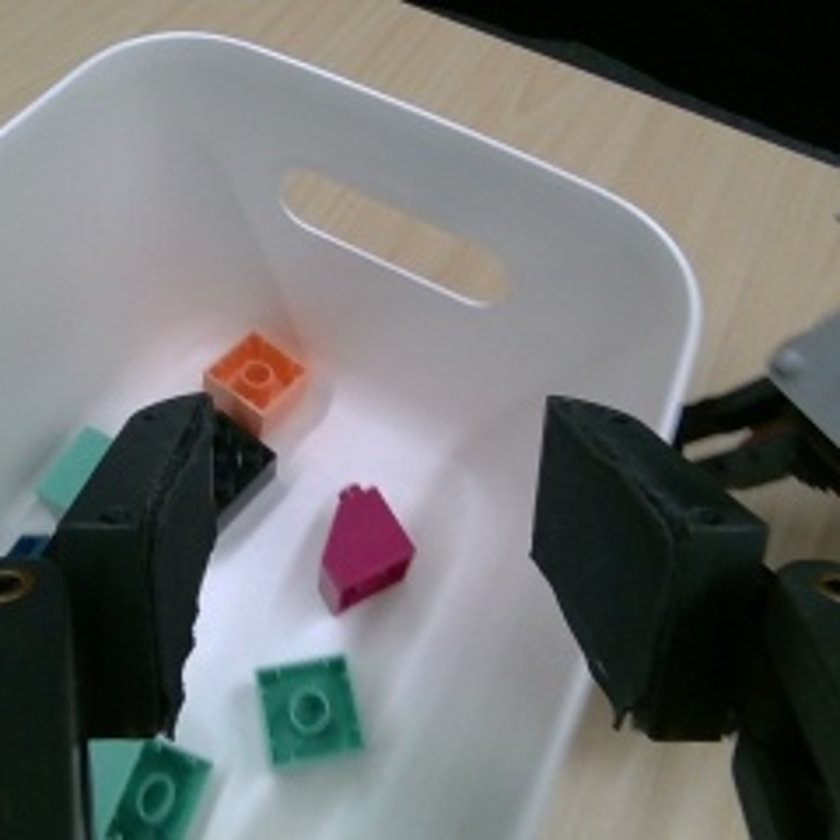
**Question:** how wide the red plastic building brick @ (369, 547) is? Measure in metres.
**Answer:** approximately 0.03m

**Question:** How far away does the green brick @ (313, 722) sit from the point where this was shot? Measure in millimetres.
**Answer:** approximately 252mm

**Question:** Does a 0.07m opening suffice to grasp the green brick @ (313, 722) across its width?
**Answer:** yes

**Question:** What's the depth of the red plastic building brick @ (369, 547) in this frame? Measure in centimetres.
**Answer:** approximately 27cm

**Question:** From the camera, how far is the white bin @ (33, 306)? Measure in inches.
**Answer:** approximately 10in

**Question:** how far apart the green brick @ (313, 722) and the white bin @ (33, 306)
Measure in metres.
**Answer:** approximately 0.16m

